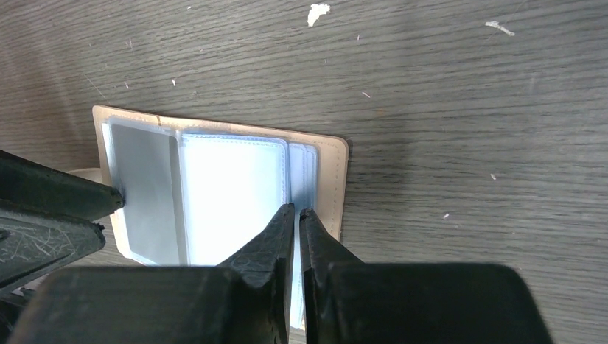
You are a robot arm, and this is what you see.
1. Between the grey credit card located at x=141, y=187 and the spot at pixel x=556, y=113, what's closest to the camera?
The spot at pixel x=556, y=113.
2. Find the depth of the spot at pixel x=539, y=72.
Roughly 103 mm.
3. How much distance separates the camera from the spot at pixel x=253, y=269?
Roughly 76 mm.
